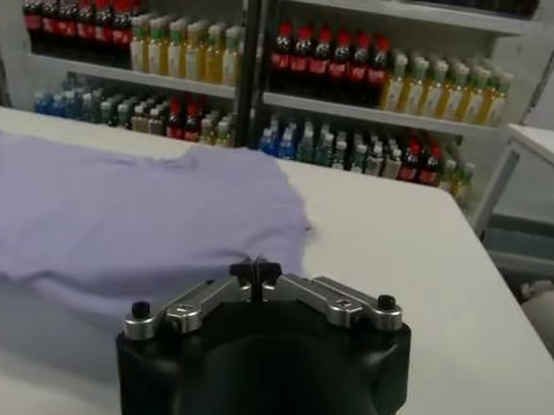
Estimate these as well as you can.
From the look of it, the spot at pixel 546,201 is 2.19 metres from the camera.
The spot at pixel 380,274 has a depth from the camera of 0.45 metres.
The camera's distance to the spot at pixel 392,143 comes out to 1.59 metres.
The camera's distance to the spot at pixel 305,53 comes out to 1.38 metres.
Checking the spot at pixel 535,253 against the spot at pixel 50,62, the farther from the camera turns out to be the spot at pixel 535,253.
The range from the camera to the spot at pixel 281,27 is 1.37 metres.
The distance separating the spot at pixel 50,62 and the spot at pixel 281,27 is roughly 0.93 metres.
